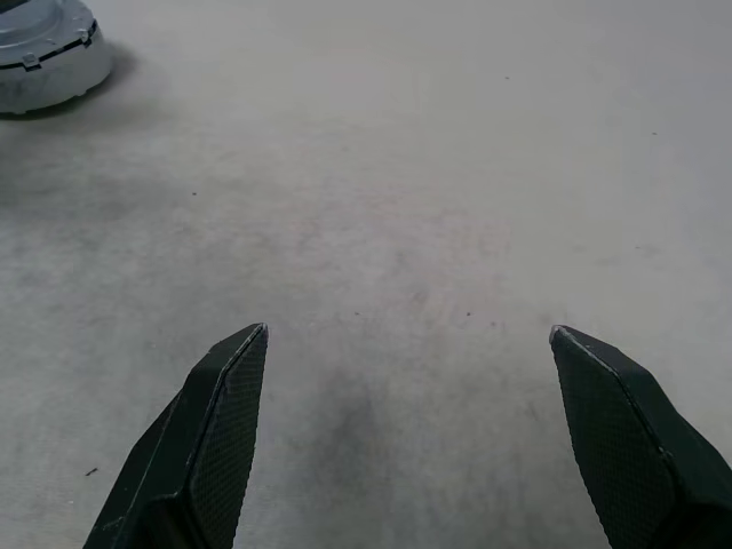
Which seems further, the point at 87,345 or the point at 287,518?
the point at 87,345

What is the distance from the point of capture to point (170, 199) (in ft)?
0.65

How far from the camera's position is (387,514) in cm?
11.8

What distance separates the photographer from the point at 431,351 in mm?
147

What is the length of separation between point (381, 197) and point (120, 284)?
0.11 meters

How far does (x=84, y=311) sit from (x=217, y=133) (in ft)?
0.37

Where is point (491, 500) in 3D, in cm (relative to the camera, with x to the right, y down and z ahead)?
(3.5, 6.0, 11.9)

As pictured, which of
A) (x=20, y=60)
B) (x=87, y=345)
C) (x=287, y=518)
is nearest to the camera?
(x=287, y=518)

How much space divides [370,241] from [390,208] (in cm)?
2.1

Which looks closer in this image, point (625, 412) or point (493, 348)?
point (625, 412)

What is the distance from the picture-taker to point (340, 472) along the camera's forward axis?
0.411ft

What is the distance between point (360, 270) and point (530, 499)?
9.1 cm

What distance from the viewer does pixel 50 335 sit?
0.15 m

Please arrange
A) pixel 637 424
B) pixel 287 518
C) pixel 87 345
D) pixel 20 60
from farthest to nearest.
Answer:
pixel 20 60 → pixel 87 345 → pixel 287 518 → pixel 637 424

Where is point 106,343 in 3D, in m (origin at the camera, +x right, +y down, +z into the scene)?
(-0.085, 0.023, 0.152)

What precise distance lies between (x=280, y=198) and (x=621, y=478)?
0.523 ft

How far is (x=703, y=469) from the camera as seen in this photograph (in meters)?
0.06

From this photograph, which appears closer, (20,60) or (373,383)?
(373,383)

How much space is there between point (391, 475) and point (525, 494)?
36mm

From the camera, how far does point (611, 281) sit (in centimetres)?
16.0

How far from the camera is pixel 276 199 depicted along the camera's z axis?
19.5 centimetres

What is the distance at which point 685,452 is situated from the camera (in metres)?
0.06

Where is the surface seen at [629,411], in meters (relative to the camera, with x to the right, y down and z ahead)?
(0.043, 0.022, 0.071)
